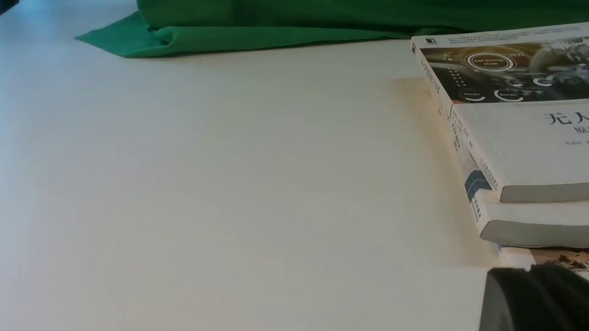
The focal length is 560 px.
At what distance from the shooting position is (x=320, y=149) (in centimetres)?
41.2

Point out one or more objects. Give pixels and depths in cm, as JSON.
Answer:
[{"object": "books", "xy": [567, 148], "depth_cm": 33.8}]

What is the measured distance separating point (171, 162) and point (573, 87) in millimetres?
296

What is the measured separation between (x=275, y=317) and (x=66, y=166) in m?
0.21

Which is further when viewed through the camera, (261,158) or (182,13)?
(182,13)

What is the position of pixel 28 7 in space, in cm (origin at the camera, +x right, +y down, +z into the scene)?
(-31.7, -18.8, 68.2)

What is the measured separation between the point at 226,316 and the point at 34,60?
1.277 feet

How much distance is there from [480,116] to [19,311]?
29.9cm

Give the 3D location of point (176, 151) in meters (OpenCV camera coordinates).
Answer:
(-0.087, -0.010, 0.416)

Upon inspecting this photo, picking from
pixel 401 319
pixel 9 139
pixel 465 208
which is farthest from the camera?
pixel 9 139

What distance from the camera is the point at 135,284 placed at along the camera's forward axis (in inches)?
12.17

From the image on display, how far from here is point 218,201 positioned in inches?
14.42

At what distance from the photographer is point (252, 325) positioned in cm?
28.3

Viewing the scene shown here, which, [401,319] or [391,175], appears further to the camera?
[391,175]

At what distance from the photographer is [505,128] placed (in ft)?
1.18

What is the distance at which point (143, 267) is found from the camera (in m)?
0.32

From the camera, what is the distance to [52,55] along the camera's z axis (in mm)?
566

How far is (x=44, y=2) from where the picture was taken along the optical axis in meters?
0.70
